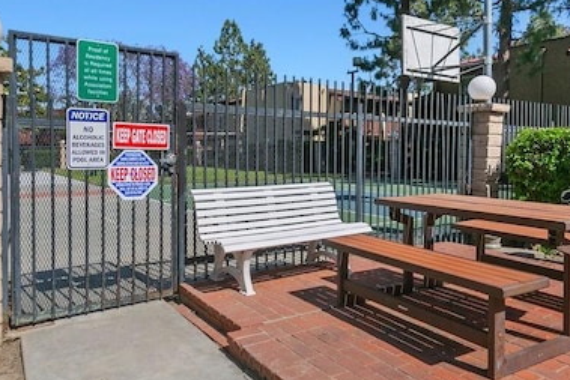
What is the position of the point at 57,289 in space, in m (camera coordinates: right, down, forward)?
(-2.33, 1.01, 5.14)

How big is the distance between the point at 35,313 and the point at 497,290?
357 cm

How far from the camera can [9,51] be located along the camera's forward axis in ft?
12.8

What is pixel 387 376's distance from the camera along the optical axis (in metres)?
3.09

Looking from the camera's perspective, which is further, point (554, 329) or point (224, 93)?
point (224, 93)

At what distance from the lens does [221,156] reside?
522cm

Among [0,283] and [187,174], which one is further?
[187,174]

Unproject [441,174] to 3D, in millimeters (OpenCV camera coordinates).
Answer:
(2365, -240, 7524)

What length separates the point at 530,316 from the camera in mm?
4071

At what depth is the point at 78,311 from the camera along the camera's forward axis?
4.45 metres

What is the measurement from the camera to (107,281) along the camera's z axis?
5430mm

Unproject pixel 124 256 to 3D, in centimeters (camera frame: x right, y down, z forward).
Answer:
(-233, 94, 722)

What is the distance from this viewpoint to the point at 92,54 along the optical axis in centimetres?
418

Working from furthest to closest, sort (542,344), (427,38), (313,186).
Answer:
(427,38) > (313,186) > (542,344)

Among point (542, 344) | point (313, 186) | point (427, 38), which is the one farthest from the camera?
point (427, 38)

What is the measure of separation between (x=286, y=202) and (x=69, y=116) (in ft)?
7.56

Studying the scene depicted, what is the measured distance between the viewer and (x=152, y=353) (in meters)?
3.70

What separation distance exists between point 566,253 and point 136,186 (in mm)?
3510

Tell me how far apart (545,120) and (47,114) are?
8.68 m

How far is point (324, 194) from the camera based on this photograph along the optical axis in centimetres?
556

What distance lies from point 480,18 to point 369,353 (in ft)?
42.6

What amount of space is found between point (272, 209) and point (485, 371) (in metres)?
2.63

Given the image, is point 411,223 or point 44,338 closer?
point 44,338
